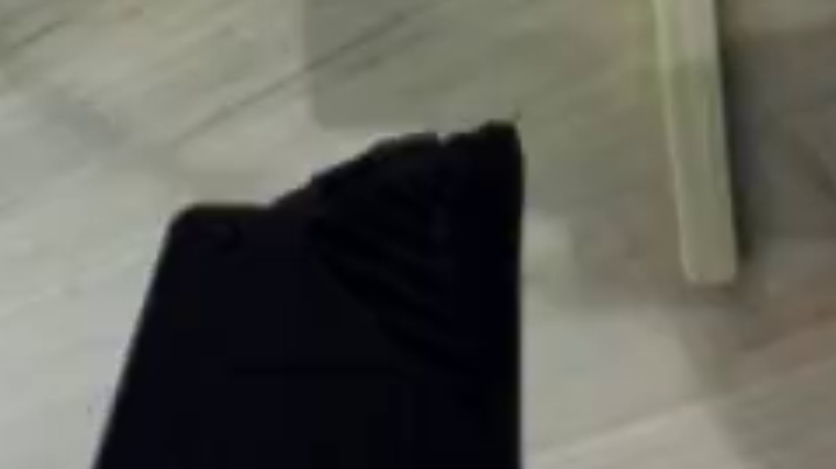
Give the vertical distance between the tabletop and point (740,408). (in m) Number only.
0.000
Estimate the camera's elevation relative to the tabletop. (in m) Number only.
0.231
